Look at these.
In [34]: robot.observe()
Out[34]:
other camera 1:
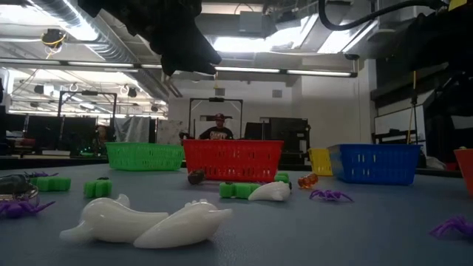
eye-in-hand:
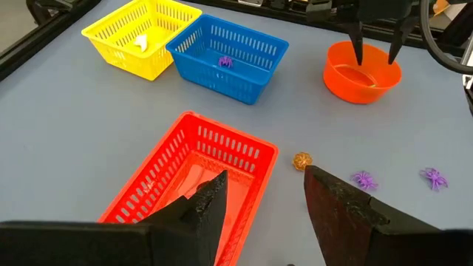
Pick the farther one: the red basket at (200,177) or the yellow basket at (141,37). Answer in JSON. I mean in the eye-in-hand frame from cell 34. {"value": "yellow basket"}
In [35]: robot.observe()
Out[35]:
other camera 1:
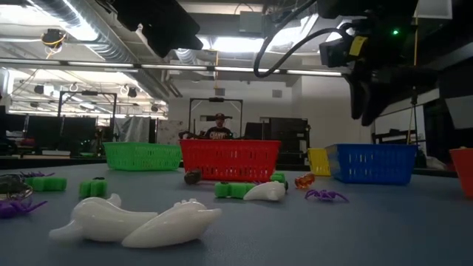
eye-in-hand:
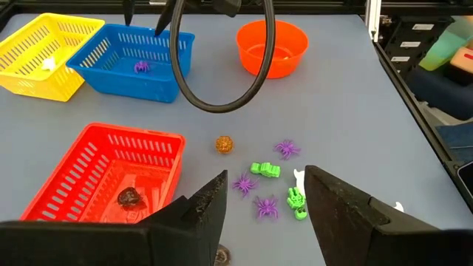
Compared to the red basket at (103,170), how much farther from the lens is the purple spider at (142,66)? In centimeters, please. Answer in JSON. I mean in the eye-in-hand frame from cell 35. {"value_cm": 11.6}
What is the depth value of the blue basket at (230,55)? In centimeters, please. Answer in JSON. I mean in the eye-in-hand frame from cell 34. {"value_cm": 41.7}
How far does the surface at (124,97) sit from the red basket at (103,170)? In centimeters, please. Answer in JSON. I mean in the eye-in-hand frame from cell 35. {"value_cm": 13.0}
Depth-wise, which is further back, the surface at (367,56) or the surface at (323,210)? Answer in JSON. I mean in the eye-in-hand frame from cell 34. {"value": "surface at (367,56)"}
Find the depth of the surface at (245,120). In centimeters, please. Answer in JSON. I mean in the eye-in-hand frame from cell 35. {"value_cm": 34.4}
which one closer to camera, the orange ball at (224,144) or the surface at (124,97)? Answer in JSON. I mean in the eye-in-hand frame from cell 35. {"value": "orange ball at (224,144)"}
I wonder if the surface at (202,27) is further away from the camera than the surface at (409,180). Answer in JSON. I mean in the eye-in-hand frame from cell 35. {"value": true}
